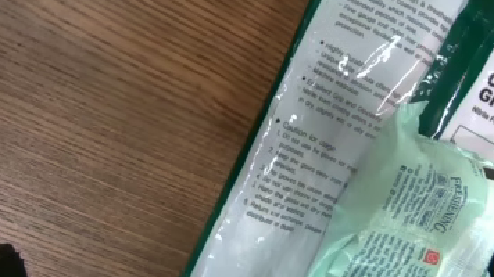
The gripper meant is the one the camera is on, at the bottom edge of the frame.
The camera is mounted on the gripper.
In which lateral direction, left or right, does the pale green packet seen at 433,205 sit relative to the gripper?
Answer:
Right
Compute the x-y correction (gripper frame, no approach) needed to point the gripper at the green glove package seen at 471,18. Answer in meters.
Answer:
Right 0.085 meters and up 0.026 meters
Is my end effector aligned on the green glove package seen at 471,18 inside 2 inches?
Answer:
No
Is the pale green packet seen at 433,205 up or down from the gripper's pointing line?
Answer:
Down
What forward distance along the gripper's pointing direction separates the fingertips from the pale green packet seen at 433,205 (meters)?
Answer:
0.051 meters
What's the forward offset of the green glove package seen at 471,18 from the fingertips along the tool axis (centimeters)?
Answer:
10.7 centimeters
